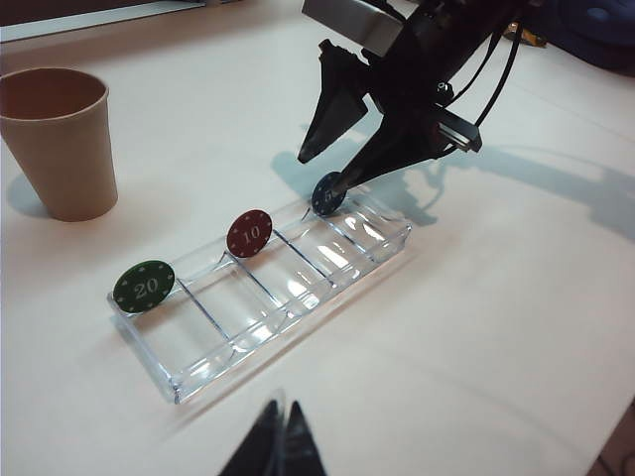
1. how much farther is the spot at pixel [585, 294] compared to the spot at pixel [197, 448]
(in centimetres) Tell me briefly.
Just about 10.8 centimeters.
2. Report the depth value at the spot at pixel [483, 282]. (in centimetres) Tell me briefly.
It's 34.2 centimeters away.
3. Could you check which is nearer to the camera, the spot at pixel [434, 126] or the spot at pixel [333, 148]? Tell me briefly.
Going with the spot at pixel [434, 126].
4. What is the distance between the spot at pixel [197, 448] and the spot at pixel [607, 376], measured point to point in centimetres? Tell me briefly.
Looks like 25.8 centimeters.
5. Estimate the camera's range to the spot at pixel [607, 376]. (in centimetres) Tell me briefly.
About 29.4 centimeters from the camera.
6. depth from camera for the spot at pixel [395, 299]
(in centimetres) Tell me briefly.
That's 32.1 centimeters.
